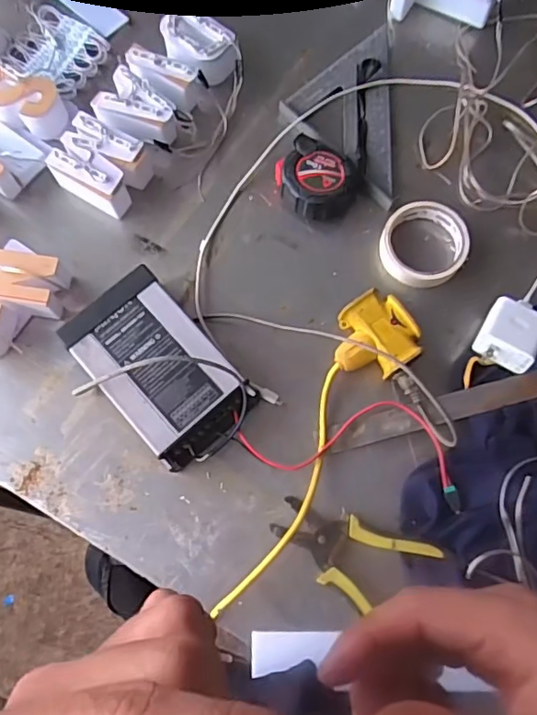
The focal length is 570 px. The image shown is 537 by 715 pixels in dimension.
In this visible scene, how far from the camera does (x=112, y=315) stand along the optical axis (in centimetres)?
56.1

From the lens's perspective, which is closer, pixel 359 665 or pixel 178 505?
pixel 359 665

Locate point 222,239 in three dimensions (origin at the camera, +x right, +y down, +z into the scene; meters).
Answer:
(-0.052, -0.132, 0.637)

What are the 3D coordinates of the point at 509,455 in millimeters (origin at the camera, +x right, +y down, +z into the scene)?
(225, 91, 530)

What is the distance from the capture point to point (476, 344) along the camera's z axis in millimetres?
569

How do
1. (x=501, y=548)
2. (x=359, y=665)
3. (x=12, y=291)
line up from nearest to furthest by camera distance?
(x=359, y=665), (x=501, y=548), (x=12, y=291)

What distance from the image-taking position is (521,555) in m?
0.521

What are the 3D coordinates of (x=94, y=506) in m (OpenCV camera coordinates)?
(-0.171, 0.147, 0.561)

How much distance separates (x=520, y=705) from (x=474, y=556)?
1.146 ft

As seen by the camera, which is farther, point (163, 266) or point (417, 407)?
point (163, 266)

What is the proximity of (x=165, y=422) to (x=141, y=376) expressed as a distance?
50mm

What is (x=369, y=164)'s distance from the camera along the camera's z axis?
0.654m

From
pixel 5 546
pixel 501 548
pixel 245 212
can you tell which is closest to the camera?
pixel 501 548

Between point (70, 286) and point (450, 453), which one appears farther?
point (70, 286)

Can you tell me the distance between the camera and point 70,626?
124.5 cm

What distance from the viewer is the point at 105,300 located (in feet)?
1.845

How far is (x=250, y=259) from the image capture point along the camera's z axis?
2.071ft

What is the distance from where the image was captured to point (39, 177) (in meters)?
0.651

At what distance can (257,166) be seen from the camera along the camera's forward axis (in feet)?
2.166

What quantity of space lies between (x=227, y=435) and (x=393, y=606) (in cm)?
35.9

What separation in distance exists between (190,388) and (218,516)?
5.11 inches

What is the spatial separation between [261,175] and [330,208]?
9.2 cm

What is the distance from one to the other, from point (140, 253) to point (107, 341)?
0.126 m
